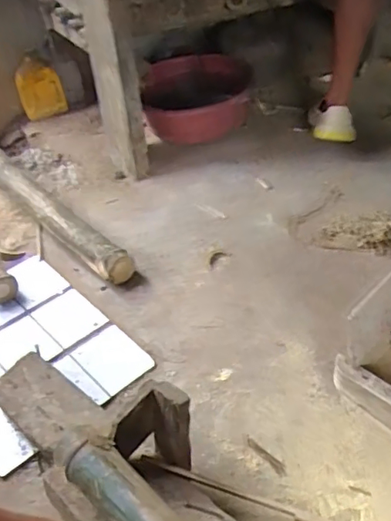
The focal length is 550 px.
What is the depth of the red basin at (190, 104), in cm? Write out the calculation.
Opposite edges: (140, 97), (249, 97)
Real span ≈ 29.3 cm
Span in pixels = 249 - 140 = 109 px
Distance = focal length · real span / span in pixels = 550 · 29.3 / 109 = 147.8 cm
